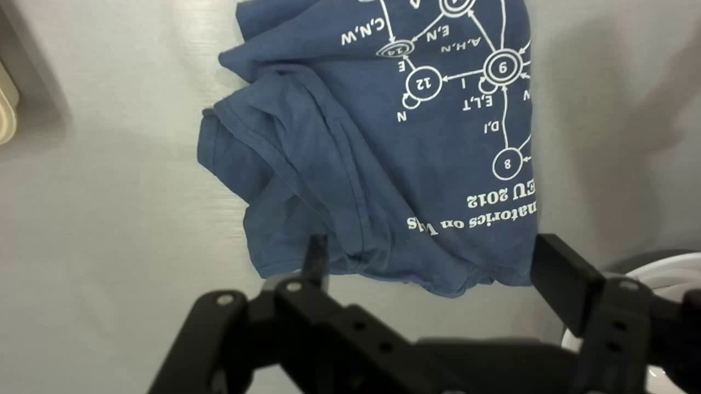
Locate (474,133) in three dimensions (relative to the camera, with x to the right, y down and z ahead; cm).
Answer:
(9.8, -5.2, 32.1)

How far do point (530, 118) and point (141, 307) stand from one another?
0.441m

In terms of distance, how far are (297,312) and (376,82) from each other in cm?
24.8

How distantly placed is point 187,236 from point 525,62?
345mm

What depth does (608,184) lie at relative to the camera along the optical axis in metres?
0.385

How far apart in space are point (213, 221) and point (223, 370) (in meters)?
0.330

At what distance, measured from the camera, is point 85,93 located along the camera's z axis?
344 millimetres

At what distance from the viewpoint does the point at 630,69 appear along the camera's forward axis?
1.104ft

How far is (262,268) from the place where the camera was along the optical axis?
1.321 feet

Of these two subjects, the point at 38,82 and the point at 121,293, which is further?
the point at 121,293

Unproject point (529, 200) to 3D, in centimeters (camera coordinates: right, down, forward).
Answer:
(15.5, 0.2, 35.1)

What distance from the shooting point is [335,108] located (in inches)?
12.48

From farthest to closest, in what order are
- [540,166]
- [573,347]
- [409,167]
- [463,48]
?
[573,347] > [540,166] > [409,167] > [463,48]

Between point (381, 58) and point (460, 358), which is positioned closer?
point (460, 358)

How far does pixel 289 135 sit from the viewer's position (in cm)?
32.4

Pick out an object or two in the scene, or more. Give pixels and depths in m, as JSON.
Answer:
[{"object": "cream tray", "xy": [6, 120], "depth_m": 0.305}, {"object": "worktop", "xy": [136, 247], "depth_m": 0.414}, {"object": "blue shirt", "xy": [394, 158], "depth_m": 0.336}]

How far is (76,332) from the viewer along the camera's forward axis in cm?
46.7

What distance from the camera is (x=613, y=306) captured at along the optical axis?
101 millimetres
